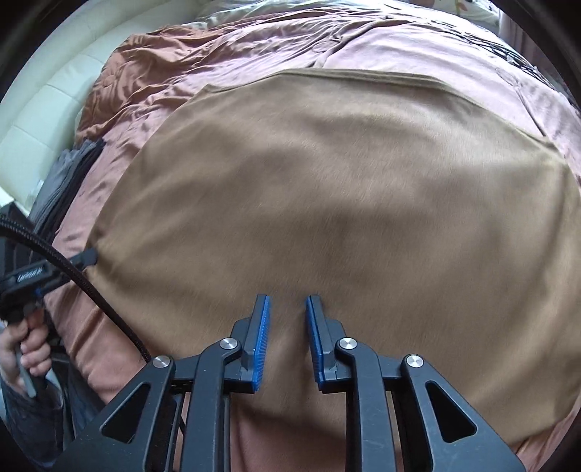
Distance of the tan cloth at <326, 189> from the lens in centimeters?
Close to 14.0 centimeters.

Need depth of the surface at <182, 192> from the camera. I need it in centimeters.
It's about 17.8 centimeters away.

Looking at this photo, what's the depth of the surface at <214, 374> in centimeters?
The surface at <214, 374> sits about 6.4 centimeters away.

